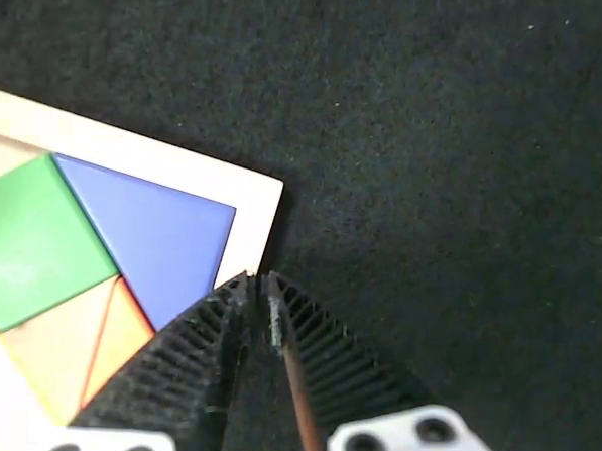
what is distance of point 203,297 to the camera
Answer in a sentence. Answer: The depth is 0.116 meters.
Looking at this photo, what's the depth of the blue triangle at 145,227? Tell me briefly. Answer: 0.125 meters, roughly.
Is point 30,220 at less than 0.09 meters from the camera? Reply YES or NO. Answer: NO.
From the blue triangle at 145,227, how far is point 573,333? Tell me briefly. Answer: Just about 0.133 meters.
